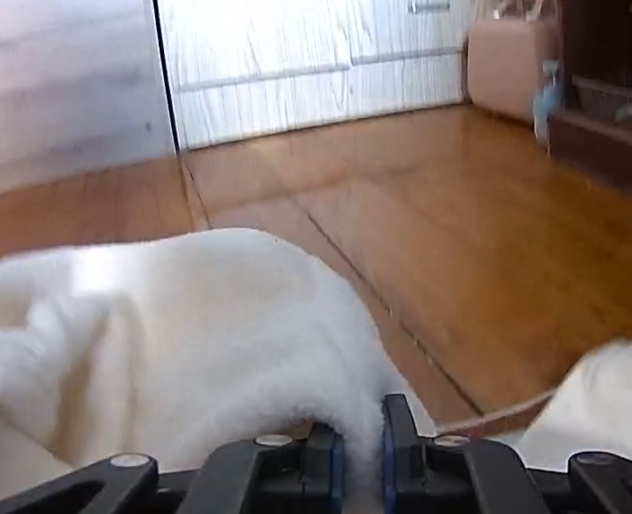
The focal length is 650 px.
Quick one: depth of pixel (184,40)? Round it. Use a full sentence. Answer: From the viewpoint of this photo, pixel (184,40) is 1.27 m away.
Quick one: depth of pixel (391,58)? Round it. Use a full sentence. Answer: From the viewpoint of this photo, pixel (391,58) is 1.39 m away.
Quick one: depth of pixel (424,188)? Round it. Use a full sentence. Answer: From the viewpoint of this photo, pixel (424,188) is 0.95 m away.
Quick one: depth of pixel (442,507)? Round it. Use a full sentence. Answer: From the viewpoint of this photo, pixel (442,507) is 0.09 m away.
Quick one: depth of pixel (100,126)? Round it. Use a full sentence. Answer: From the viewpoint of this photo, pixel (100,126) is 1.28 m away.
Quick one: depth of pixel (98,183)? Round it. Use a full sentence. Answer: From the viewpoint of this photo, pixel (98,183) is 1.19 m away.
